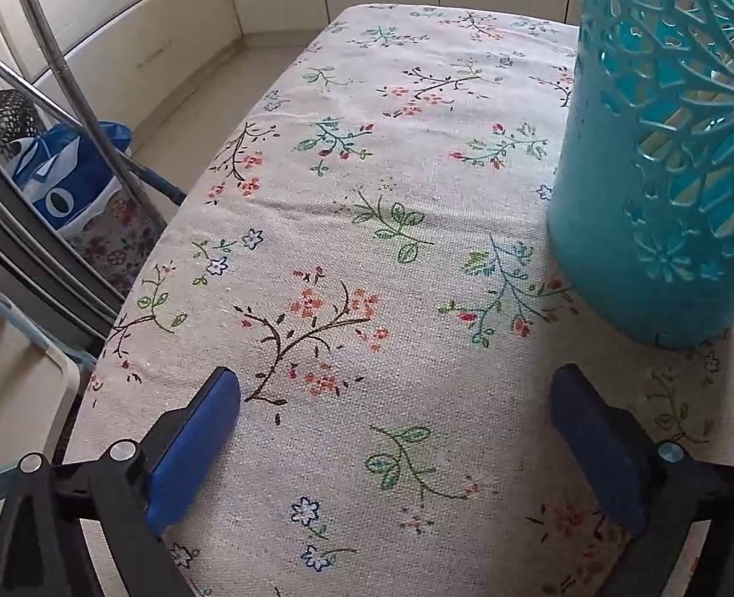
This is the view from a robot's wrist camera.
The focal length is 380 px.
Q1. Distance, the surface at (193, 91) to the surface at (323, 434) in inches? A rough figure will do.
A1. About 52 inches.

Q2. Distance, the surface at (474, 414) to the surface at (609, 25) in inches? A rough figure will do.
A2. About 4 inches.

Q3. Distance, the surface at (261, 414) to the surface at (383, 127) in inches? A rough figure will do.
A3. About 6 inches.

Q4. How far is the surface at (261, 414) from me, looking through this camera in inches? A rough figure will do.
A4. About 5 inches.

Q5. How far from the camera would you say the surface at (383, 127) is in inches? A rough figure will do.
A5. About 7 inches.

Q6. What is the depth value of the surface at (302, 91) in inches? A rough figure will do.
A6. About 8 inches.

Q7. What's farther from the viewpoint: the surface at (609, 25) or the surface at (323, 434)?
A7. The surface at (323, 434).

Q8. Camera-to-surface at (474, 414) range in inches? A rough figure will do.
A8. About 4 inches.

